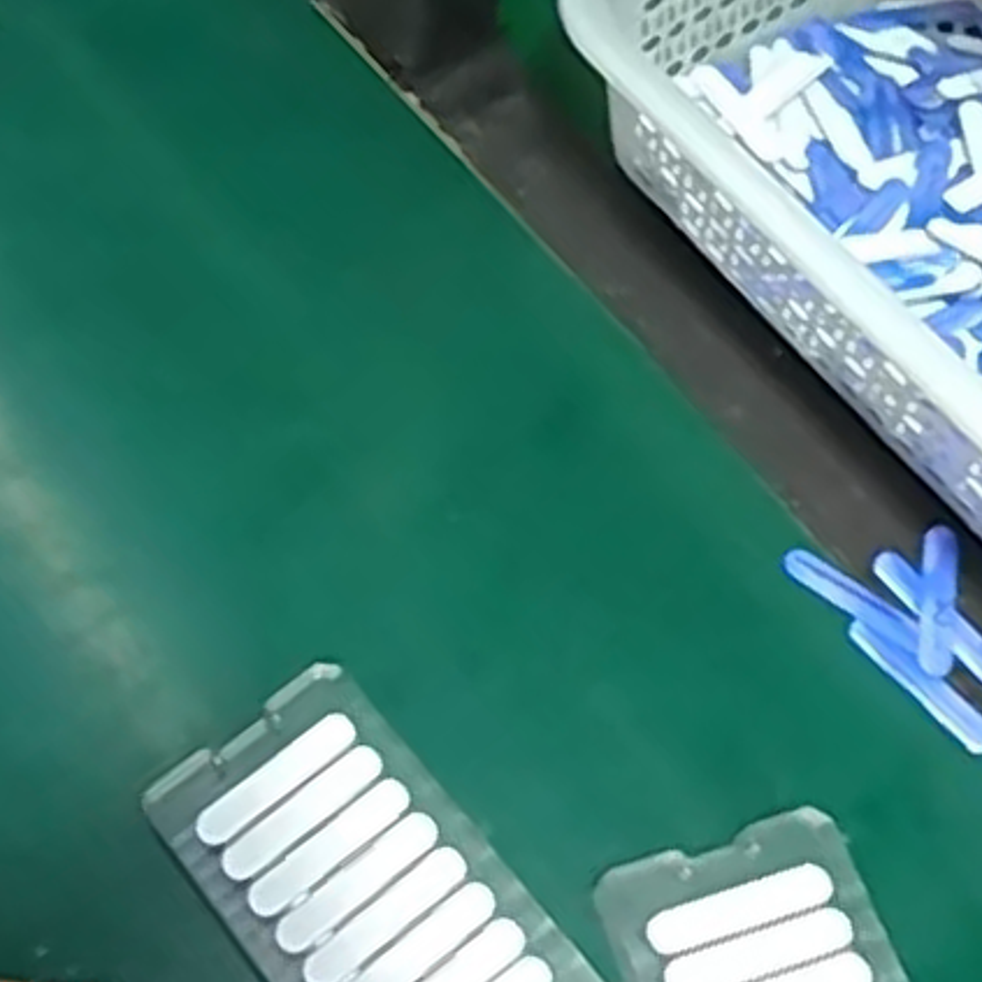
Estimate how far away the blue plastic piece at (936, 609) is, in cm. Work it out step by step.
Edge pixels: (939, 525), (936, 675)
True size ≈ 4.6 cm
Apparent size = √((939 - 936)² + (675 - 525)²) = 150 px
Focal length ≈ 1420 px
Depth = focal length × true size / apparent size = 1420 × 4.6 / 150 = 43.5 cm
